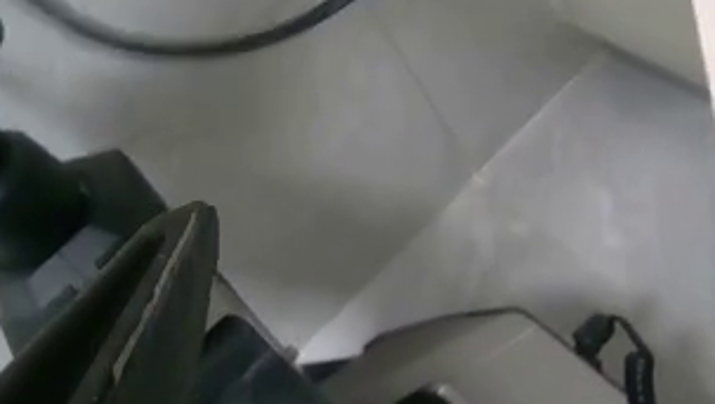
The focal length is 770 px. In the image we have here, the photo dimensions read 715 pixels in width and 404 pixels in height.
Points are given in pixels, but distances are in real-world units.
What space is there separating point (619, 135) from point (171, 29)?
21.35 inches

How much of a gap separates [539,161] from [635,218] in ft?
0.548

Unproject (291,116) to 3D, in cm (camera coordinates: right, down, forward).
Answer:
(-7.4, -10.0, 94.6)

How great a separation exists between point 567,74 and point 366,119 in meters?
0.310

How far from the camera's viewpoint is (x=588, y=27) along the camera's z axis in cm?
103.2

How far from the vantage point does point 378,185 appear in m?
1.058

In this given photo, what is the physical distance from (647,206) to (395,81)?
0.350 m

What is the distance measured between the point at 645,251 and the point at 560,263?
10.9cm

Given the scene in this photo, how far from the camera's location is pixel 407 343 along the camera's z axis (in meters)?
0.811

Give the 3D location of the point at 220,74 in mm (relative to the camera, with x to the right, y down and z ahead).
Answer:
(-145, -138, 880)

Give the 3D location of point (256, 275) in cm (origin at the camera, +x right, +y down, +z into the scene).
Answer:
(-12.9, 9.8, 104.1)

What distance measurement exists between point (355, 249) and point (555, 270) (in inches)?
11.73

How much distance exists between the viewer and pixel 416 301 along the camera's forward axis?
1.045 metres

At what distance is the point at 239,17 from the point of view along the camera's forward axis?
2.824 ft

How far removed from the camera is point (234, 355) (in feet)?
1.755

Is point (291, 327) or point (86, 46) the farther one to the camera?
point (291, 327)

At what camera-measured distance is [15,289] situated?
645 millimetres

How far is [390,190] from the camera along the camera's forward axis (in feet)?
3.516

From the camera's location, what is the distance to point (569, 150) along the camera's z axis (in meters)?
0.989
